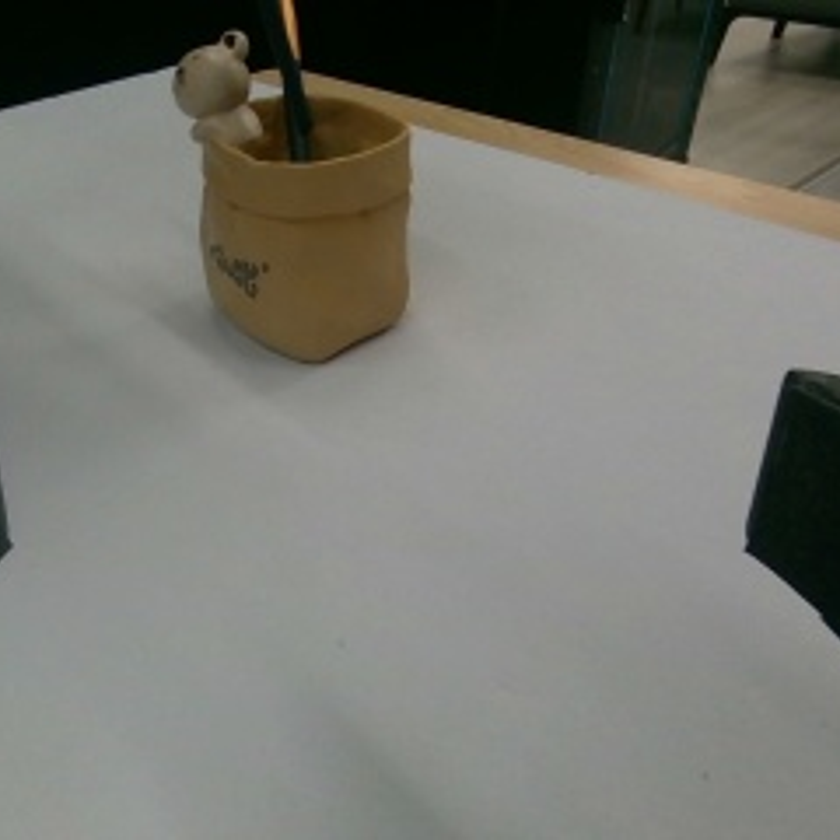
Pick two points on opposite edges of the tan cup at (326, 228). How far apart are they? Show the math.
Real size ≈ 7.6 cm
Edges: (201, 225), (403, 231)
Apparent size = √((403 − 201)² + (231 − 225)²) = 202 px
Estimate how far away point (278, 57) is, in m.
0.289
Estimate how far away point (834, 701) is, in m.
0.169
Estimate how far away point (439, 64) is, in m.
1.487
